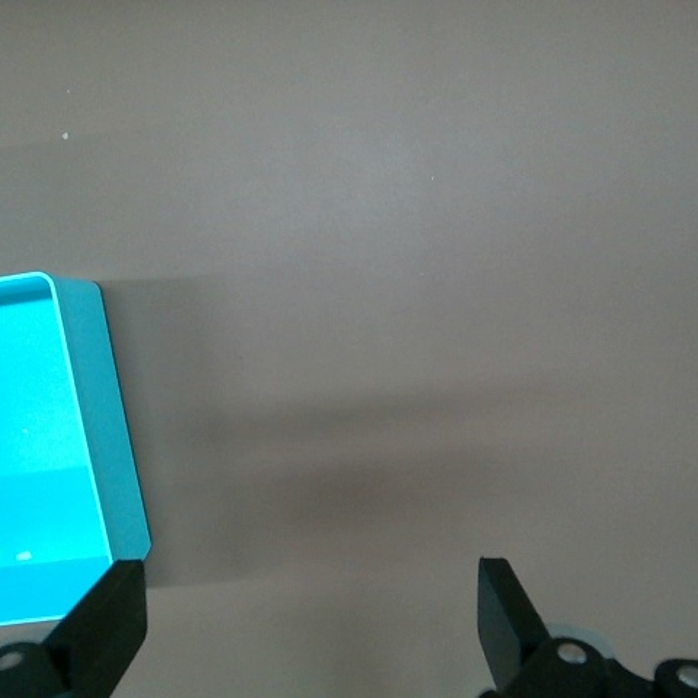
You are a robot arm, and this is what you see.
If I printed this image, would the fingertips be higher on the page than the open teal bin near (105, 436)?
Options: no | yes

no

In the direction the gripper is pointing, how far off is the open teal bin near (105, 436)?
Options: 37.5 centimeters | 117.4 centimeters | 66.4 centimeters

37.5 centimeters

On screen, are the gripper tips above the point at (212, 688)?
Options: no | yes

yes

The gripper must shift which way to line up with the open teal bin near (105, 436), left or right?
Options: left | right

left

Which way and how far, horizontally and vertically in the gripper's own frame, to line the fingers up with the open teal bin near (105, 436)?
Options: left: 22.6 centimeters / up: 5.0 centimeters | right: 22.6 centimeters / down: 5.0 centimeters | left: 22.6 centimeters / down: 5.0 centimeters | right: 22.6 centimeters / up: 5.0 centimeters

left: 22.6 centimeters / down: 5.0 centimeters

